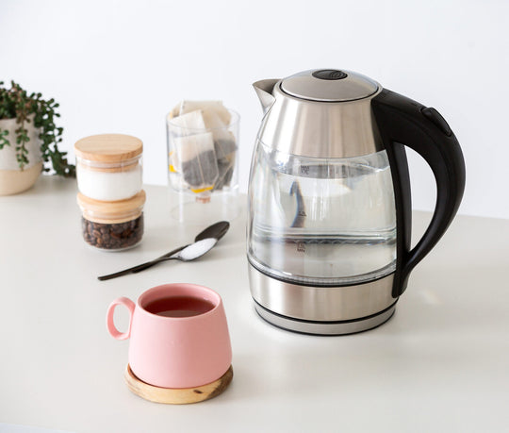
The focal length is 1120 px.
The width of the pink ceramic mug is 11.2 centimetres.
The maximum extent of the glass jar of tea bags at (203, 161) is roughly 14.1 centimetres.
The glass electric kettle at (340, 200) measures 19.1 centimetres across.
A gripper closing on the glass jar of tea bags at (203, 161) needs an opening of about 8.1 centimetres.
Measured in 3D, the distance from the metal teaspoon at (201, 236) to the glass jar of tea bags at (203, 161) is 9.5 centimetres.
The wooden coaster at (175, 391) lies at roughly 94.8 centimetres from the camera.
